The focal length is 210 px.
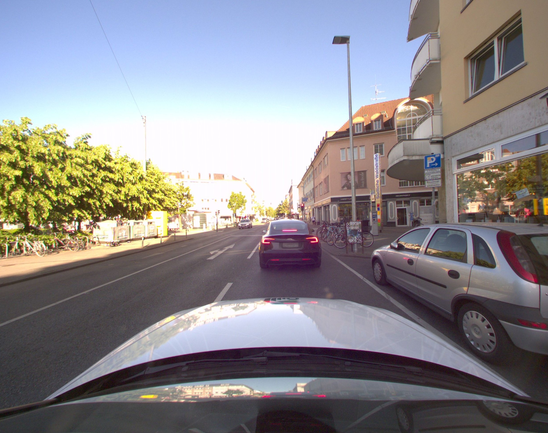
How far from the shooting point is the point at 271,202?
65013 millimetres

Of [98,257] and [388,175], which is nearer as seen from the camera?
[98,257]

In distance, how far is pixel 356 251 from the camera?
333 inches

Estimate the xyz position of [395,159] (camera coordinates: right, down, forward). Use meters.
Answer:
(5.42, -2.49, 9.41)

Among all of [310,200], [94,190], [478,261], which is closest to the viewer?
[478,261]

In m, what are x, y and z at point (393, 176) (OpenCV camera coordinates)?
(7.21, -2.35, 12.81)

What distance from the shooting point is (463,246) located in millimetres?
2535

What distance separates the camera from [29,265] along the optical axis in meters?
8.53

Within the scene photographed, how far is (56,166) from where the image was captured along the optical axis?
1205 centimetres

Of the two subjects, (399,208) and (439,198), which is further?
(399,208)

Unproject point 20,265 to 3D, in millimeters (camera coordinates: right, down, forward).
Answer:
(-9904, 1880, 8639)

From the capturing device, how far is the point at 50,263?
898cm

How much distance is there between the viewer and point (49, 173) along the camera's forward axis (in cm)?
1130

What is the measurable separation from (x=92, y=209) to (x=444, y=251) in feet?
60.7

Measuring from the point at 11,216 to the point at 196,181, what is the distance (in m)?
72.3

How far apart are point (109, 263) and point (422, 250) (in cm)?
1066

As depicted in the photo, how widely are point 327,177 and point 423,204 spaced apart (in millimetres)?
12784

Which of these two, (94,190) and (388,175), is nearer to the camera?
(388,175)

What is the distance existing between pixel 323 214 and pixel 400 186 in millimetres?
10958

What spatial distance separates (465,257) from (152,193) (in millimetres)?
22195

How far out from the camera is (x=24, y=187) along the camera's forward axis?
35.2ft

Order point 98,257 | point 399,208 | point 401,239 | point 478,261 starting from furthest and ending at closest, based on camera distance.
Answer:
point 399,208, point 98,257, point 401,239, point 478,261

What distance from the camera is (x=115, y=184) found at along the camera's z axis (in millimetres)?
15935
